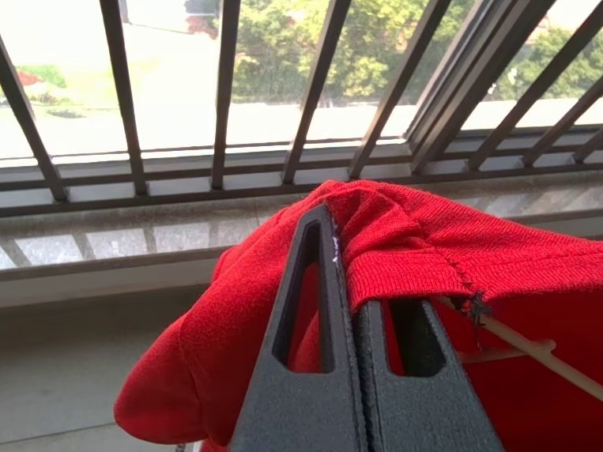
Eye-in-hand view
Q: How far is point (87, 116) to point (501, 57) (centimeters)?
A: 61.5
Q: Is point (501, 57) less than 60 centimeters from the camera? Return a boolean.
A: false
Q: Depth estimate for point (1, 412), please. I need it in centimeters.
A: 101.0
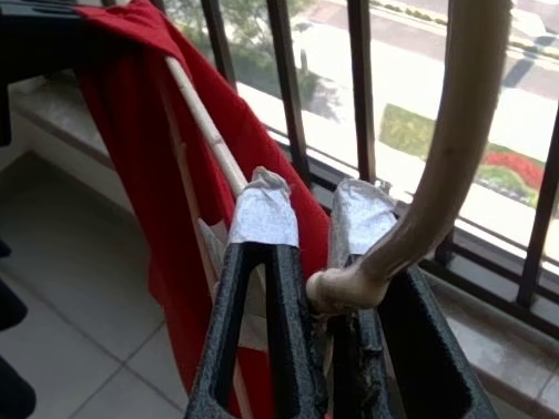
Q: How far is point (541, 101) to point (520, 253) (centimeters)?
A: 27.0
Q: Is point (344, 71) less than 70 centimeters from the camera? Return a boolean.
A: false
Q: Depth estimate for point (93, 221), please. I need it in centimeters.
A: 169.9
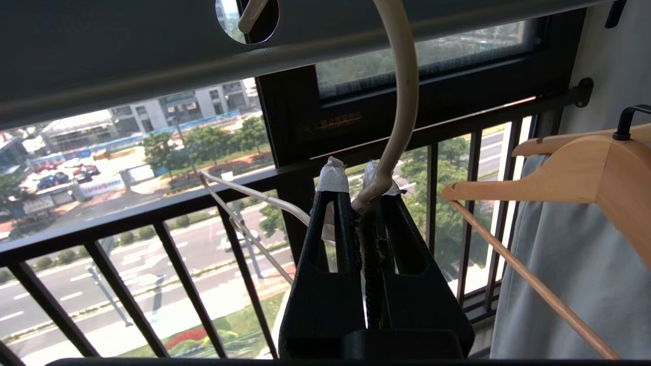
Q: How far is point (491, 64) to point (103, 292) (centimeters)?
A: 108.3
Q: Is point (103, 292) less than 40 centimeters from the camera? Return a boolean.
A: false
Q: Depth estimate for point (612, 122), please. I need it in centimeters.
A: 82.7
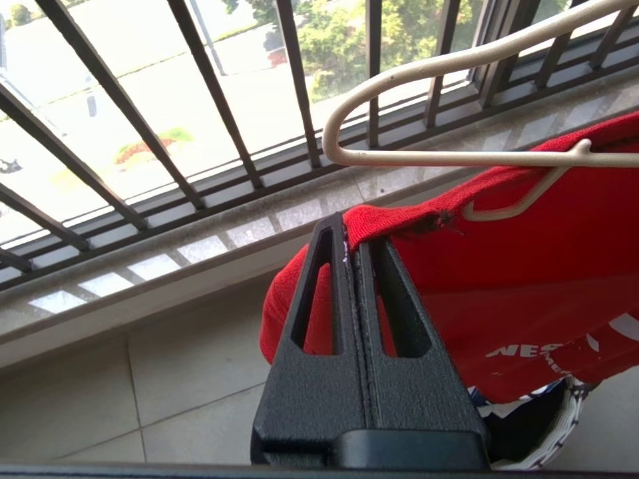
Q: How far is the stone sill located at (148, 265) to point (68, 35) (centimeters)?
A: 52.6
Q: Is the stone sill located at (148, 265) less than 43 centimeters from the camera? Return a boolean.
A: false
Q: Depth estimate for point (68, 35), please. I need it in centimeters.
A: 53.9
